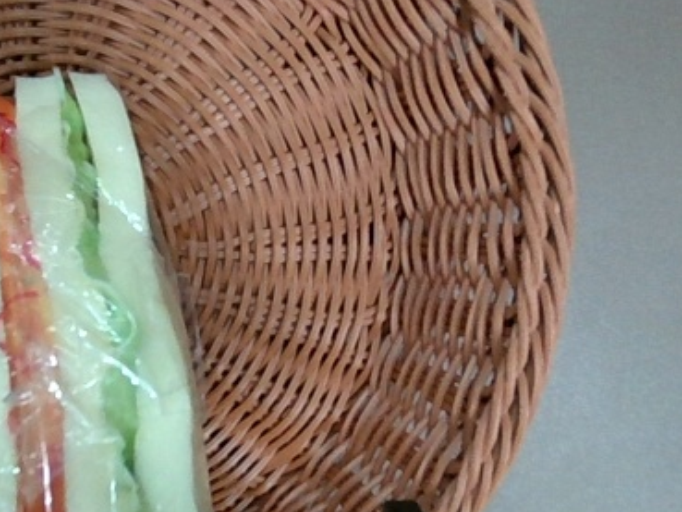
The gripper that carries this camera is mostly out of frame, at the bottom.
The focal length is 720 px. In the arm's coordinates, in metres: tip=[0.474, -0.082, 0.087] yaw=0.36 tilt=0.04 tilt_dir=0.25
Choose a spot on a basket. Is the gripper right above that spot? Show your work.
Basket: at (374, 193)
Going straight down, the gripper lands at: (212, 505)
Error right in the image ≈ 0.051 m
Error up in the image ≈ 0.066 m
Image right, in the arm's axes = (cos(yaw), sin(yaw)) = (cos(0.36), sin(0.36)) = (0.936, 0.352)
Image up, in the arm's axes = (-sin(yaw), cos(yaw)) = (-0.352, 0.936)
Move = error right · image right + error up · image up = 0.051 · (0.936, 0.352) + 0.066 · (-0.352, 0.936) = (0.025, 0.080) m
Goal = tip + move = (0.474, -0.082) + (0.025, 0.080) = (0.499, -0.002) m
Distance to move = √(0.025² + 0.080²) = 0.084 m
Lined up (within 0.02 m)? 0.084 ≥ 0.02, so no
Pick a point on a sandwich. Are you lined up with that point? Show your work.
Sandwich: at (69, 396)
Going straight down, the gripper lands at: (212, 505)
Error right in the image ≈ -0.027 m
Error up in the image ≈ 0.033 m
Image right, in the arm's axes = (cos(yaw), sin(yaw)) = (cos(0.36), sin(0.36)) = (0.936, 0.352)
Image up, in the arm's axes = (-sin(yaw), cos(yaw)) = (-0.352, 0.936)
Move = error right · image right + error up · image up = -0.027 · (0.936, 0.352) + 0.033 · (-0.352, 0.936) = (-0.037, 0.021) m
Goal = tip + move = (0.474, -0.082) + (-0.037, 0.021) = (0.437, -0.061) m
Distance to move = √((-0.037)² + 0.021²) = 0.043 m
Lined up (within 0.02 m)? 0.043 ≥ 0.02, so no
